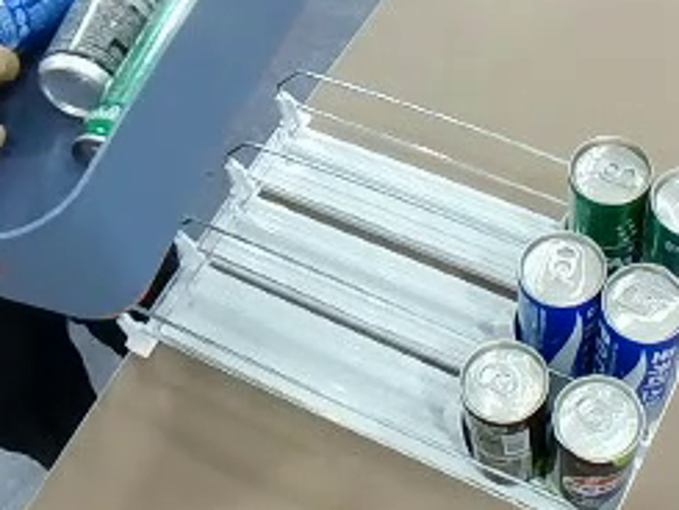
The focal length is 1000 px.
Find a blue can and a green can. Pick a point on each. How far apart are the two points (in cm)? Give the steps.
Blue can: pixel (15, 9), depth ~ 52.3 cm
Green can: pixel (611, 173), depth ~ 59.3 cm
Gap across the image ~ 36.3 cm
Depth gap = 59.3 - 52.3 = 7.0 cm
Total distance = sqrt(gap across the image**2 + depth gap**2) = sqrt(36.3**2 + 7.0**2) = 37.0 cm
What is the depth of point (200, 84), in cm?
51.2
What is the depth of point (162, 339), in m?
0.73
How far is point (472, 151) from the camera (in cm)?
78.0
